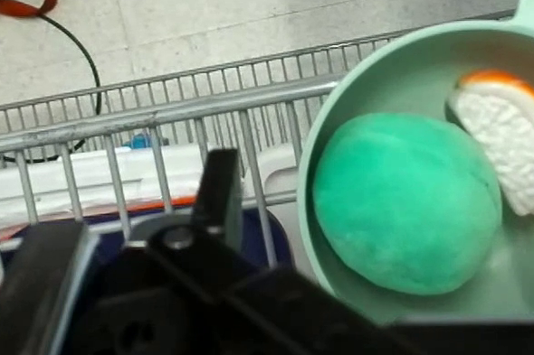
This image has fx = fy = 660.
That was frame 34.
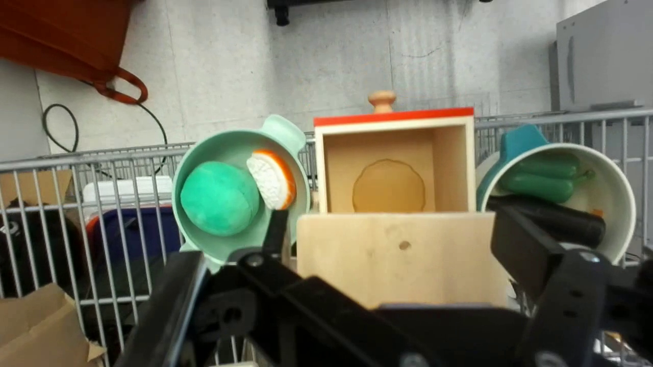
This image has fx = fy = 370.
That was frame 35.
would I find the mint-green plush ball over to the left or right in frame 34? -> Right.
